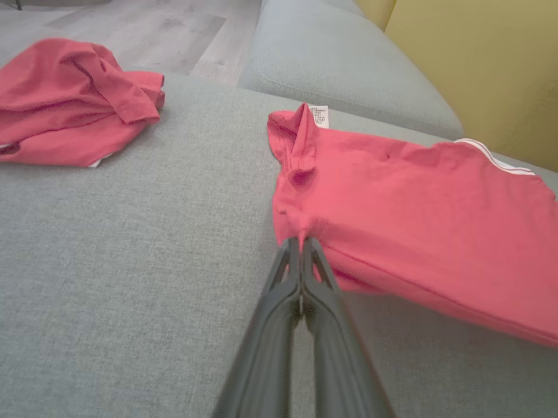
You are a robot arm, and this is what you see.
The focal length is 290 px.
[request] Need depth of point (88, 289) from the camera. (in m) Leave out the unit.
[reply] 0.189
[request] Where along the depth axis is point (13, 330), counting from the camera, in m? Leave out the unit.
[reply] 0.166
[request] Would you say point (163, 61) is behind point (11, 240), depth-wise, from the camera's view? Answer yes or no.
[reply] Yes.
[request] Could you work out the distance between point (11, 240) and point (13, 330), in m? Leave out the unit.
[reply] 0.069
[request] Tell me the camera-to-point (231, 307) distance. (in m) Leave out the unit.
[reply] 0.199
